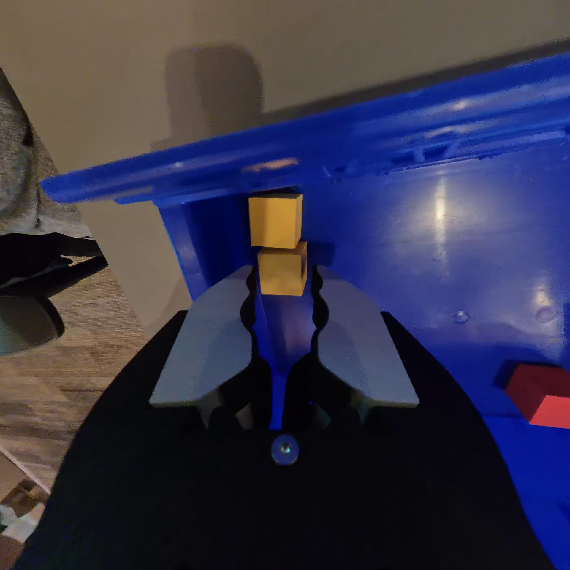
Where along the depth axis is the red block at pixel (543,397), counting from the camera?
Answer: Looks like 5.4 inches.
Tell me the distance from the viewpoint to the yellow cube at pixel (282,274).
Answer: The camera is 5.4 inches from the yellow cube at pixel (282,274).
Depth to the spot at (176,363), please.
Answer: The camera is 2.9 inches from the spot at (176,363).
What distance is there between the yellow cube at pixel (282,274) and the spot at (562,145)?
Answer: Estimated: 5.5 inches.
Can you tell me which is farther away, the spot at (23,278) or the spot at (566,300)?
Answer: The spot at (23,278) is deeper.
